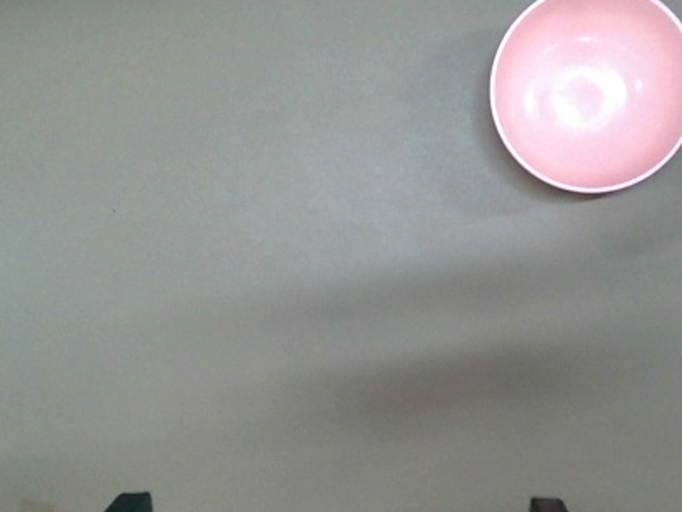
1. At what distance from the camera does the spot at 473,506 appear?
0.489 m.
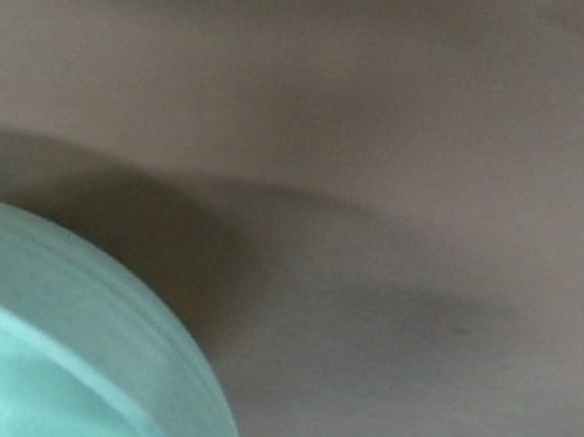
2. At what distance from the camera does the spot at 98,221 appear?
0.178 m.
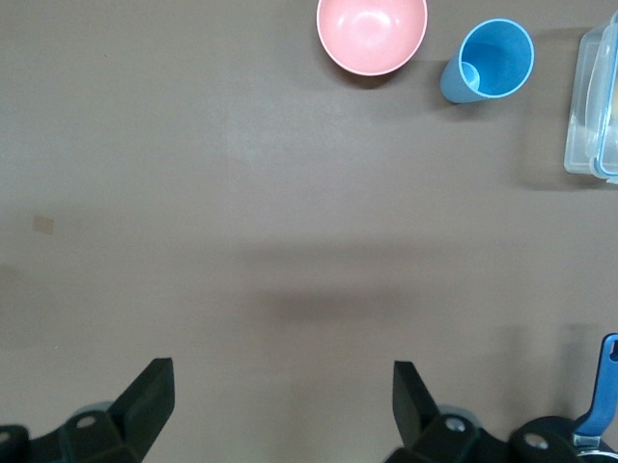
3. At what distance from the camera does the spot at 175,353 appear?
0.580 m.
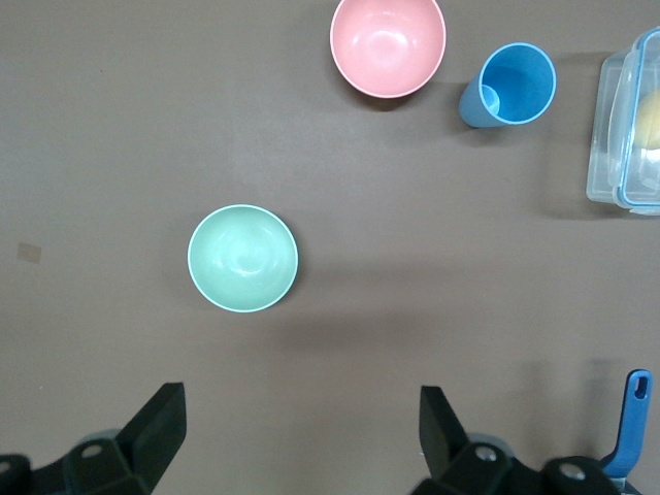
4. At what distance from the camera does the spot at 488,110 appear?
0.431 m.
